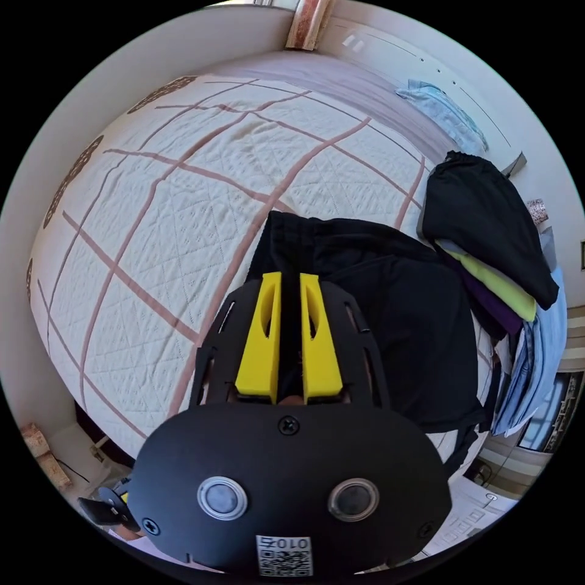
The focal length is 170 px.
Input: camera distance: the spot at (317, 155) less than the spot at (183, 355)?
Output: Nope.
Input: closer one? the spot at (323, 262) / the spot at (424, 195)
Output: The spot at (323, 262).
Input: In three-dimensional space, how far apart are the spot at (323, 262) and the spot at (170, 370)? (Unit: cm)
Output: Approx. 21.5 centimeters.
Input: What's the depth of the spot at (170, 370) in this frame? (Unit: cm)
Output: Approx. 15.6 centimeters.
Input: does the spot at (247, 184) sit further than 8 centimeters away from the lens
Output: Yep.
